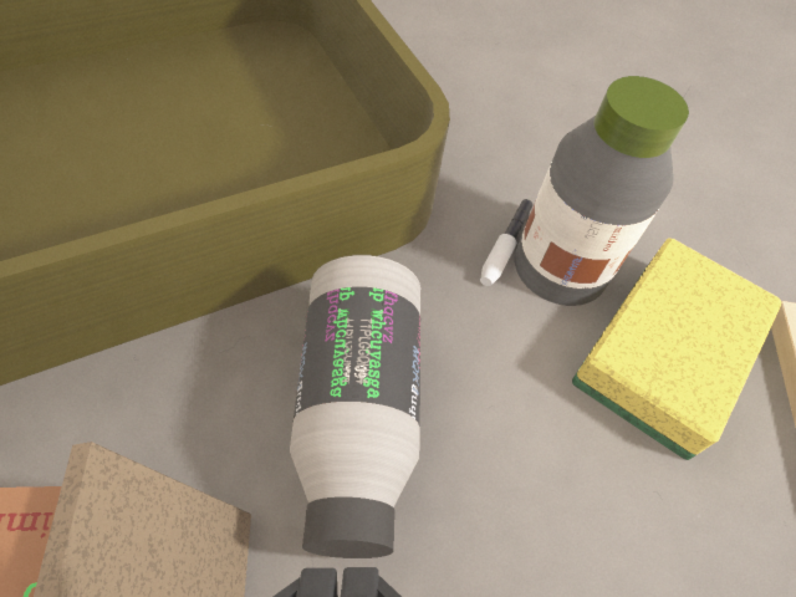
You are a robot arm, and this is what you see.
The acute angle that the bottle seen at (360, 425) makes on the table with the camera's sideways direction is 88 degrees.
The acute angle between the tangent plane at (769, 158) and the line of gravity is 90 degrees.
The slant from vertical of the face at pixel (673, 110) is 90 degrees.
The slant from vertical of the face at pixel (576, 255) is 0 degrees.
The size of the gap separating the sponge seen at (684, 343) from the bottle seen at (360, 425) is 2.7 inches.
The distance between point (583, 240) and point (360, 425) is 4.8 inches.
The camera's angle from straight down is 34 degrees.
